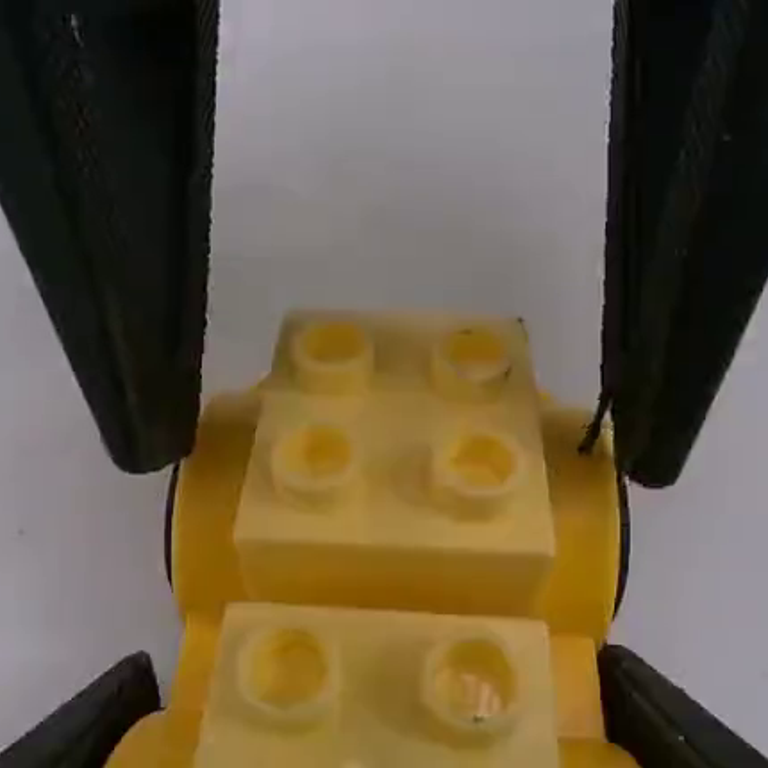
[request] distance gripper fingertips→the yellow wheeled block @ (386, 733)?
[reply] It measures 3 centimeters.
